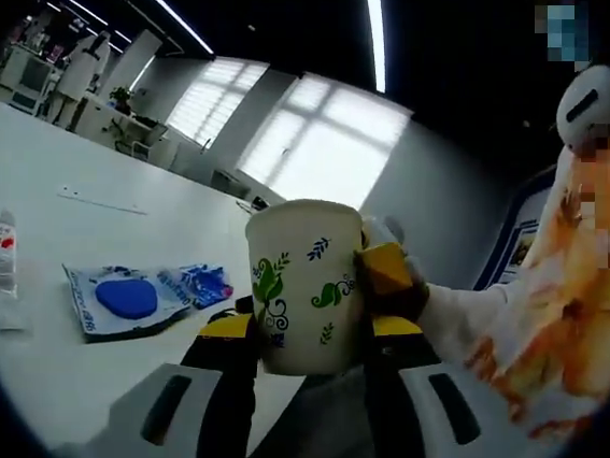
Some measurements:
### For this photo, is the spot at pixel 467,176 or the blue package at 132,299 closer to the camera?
Closer: the blue package at 132,299

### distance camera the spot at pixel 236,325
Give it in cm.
9.9 cm from the camera.

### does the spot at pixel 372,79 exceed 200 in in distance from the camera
nope

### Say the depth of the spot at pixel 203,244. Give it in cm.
The spot at pixel 203,244 sits about 62.2 cm away.

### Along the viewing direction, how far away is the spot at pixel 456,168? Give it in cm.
It's 214.9 cm away.

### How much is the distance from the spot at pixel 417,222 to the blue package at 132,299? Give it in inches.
Best guess: 98.0 in.

